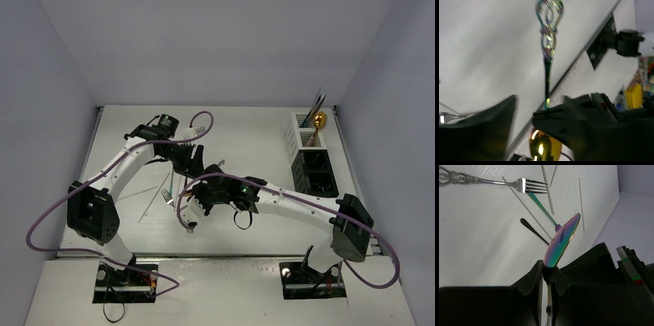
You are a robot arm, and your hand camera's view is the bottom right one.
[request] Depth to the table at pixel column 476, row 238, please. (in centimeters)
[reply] 24.8
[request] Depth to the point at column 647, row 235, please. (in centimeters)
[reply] 59.2
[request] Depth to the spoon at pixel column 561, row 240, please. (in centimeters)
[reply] 12.4
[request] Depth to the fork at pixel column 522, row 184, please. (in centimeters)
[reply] 27.3
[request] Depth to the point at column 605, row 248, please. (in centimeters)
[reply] 16.4
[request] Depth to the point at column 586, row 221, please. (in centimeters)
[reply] 54.1
